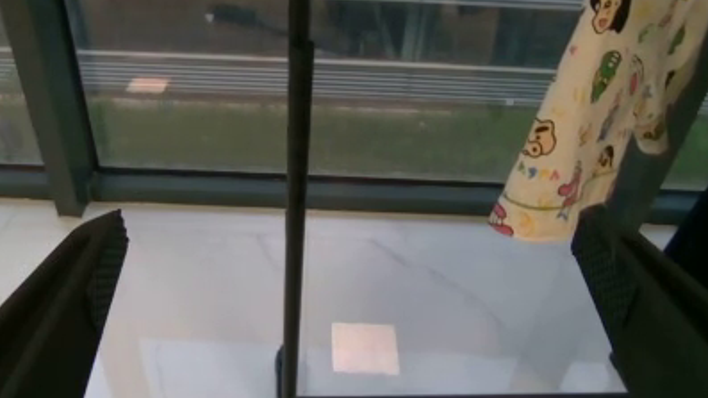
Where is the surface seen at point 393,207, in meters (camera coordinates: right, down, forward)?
(0.102, 0.027, 1.555)

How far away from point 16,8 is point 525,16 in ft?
3.441

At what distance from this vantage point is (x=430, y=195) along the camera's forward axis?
1.572 meters

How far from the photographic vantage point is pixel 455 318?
1.254 meters

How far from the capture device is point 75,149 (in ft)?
4.438

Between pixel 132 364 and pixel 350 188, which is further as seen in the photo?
pixel 350 188

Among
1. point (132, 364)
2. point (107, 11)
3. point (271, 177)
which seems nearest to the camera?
point (132, 364)

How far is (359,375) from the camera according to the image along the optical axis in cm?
111.3

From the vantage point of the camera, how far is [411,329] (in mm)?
1216

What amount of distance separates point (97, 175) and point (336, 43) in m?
0.686

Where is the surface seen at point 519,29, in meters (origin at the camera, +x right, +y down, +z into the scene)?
(0.368, -0.375, 1.383)

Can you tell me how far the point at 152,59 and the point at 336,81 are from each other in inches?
17.14

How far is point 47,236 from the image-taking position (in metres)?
1.330

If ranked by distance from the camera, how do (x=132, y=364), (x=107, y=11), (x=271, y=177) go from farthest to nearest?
(x=271, y=177) → (x=107, y=11) → (x=132, y=364)

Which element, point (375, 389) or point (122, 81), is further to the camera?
point (122, 81)

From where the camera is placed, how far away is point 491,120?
4.975ft

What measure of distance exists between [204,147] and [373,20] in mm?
527

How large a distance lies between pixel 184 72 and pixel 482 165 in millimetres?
796

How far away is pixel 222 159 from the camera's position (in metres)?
1.534

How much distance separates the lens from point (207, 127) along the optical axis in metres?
1.481

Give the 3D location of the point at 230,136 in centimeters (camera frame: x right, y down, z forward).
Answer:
(-31.4, -15.7, 149.9)

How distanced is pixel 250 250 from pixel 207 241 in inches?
4.22
